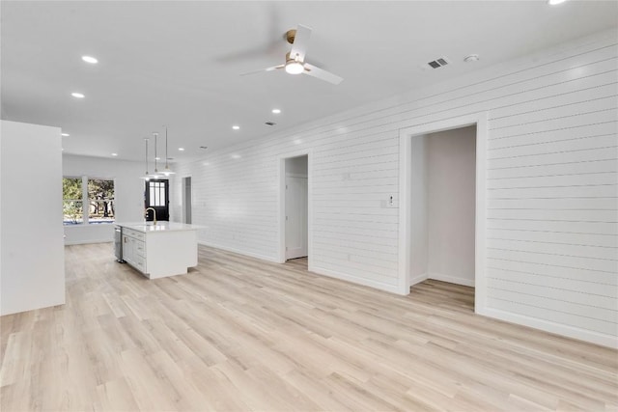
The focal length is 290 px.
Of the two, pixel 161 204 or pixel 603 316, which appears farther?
pixel 161 204

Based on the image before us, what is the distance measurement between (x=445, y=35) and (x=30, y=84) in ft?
16.2

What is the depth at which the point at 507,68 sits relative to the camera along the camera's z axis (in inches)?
129

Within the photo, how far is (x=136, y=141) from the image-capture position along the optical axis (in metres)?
7.14

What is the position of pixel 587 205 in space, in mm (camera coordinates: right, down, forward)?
(2700, -9, 2818)

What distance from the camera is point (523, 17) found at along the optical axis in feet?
8.13

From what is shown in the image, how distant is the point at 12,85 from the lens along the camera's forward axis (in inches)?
147

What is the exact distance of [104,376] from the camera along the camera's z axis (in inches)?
87.8

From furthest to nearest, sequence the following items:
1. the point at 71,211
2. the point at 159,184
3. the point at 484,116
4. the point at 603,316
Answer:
the point at 159,184, the point at 71,211, the point at 484,116, the point at 603,316

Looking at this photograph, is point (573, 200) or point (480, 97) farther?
point (480, 97)

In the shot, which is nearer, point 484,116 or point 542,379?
point 542,379

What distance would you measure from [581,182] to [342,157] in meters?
3.10

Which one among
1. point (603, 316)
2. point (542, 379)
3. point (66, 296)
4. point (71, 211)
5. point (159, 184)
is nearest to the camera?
point (542, 379)

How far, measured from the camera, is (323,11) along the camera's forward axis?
2.37 meters

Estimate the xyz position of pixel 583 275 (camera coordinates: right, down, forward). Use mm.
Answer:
(2679, 678, 2836)

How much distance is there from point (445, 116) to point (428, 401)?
10.6ft

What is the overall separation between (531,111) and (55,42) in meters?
4.86

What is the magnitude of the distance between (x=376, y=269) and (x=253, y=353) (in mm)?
2519

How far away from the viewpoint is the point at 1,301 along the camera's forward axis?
11.5 feet

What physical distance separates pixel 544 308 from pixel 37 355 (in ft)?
16.0

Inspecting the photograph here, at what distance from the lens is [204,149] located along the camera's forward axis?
8.20 metres

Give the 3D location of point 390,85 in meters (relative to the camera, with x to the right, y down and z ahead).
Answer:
(1.10, -1.62, 3.90)

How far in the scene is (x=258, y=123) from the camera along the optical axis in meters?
5.68
